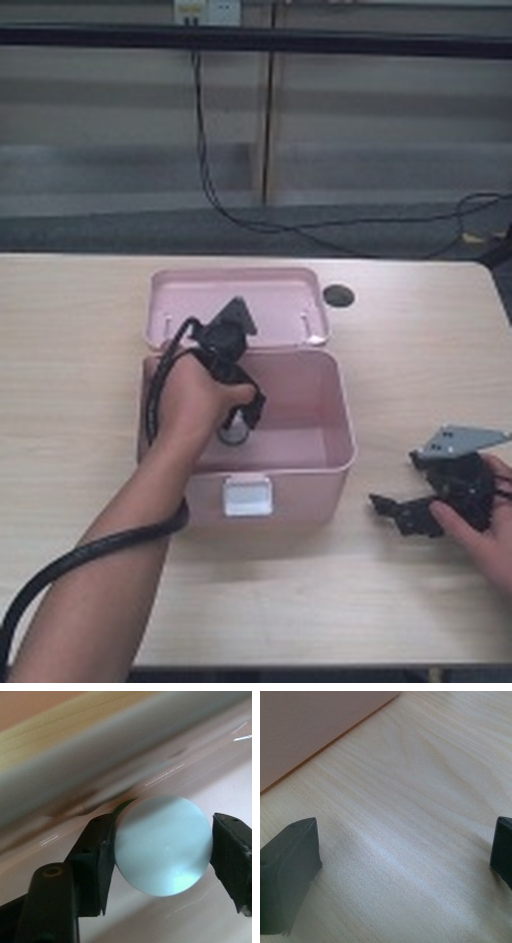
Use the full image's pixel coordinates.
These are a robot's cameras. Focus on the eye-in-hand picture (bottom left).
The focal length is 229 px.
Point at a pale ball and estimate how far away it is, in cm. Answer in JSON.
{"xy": [163, 845], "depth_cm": 7.2}
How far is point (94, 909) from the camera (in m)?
0.070
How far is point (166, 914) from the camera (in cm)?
14.6
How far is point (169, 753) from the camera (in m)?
0.141
